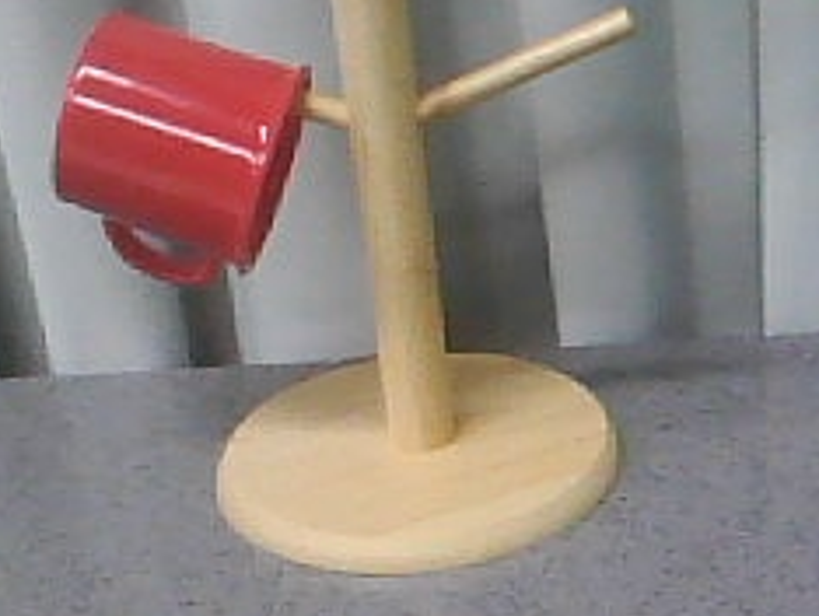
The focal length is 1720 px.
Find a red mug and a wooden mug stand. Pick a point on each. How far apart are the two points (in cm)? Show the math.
Red mug: pixel (176, 127), depth ≈ 54.6 cm
Wooden mug stand: pixel (418, 460), depth ≈ 63.2 cm
Difference in the image plane ≈ 12.2 cm
Depth difference = 63.2 - 54.6 = 8.6 cm
Straight-line distance = √(difference in the image plane² + depth difference²) = √(12.2² + 8.6²) = 14.9 cm
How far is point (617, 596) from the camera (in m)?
0.570
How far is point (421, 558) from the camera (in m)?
0.588
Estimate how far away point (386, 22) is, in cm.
55.2
